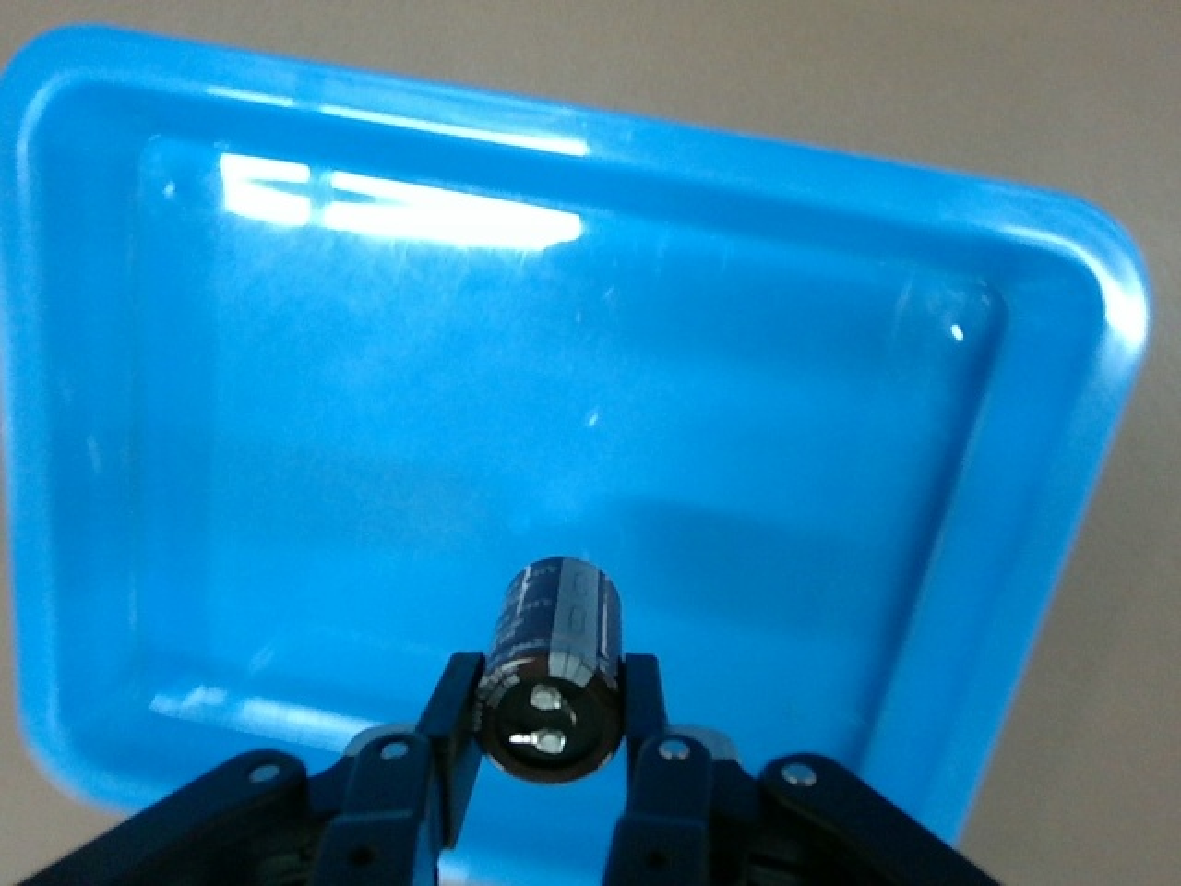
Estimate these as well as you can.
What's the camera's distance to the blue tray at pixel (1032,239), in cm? about 19.3 cm
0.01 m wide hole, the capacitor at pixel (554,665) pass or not no
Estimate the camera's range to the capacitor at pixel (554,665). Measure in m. about 0.130 m
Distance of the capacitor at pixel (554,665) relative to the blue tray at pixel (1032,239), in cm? about 17.1 cm
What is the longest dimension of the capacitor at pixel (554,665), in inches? about 1.9 in
